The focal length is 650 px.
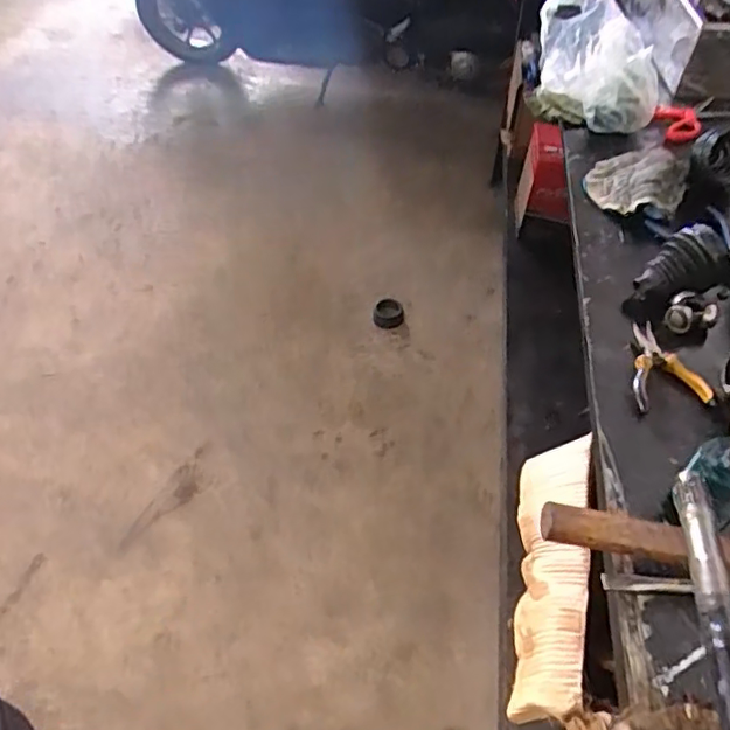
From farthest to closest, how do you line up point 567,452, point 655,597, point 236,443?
point 236,443 → point 567,452 → point 655,597

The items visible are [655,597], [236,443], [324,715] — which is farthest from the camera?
[236,443]

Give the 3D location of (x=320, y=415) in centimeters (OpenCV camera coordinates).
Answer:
(-12.8, 14.5, 186.7)

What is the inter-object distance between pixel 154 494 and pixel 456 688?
32.87 inches

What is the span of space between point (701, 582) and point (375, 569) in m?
1.212

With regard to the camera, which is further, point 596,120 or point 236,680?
point 236,680

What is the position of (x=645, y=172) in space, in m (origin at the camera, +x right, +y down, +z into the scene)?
(0.413, -0.284, 0.969)

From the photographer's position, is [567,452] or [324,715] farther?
[324,715]

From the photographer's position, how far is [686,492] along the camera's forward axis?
1.455 ft

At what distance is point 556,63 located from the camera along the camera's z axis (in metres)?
1.266

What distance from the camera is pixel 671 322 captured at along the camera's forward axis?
0.766m

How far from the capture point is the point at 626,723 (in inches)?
18.61

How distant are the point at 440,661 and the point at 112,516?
84.4cm

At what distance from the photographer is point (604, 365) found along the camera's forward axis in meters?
0.719

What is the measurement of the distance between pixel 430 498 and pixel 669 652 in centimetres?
117.9

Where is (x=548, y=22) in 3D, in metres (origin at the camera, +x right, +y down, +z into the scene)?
(0.363, -0.678, 1.300)

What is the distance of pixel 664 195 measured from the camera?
91.4 cm

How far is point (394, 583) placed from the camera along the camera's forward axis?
4.987 feet

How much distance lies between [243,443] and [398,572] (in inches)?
22.39

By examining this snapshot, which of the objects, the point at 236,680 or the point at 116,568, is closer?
the point at 236,680

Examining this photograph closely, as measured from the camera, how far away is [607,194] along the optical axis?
969mm

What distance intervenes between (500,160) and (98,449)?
1.947m

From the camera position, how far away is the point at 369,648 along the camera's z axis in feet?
4.570
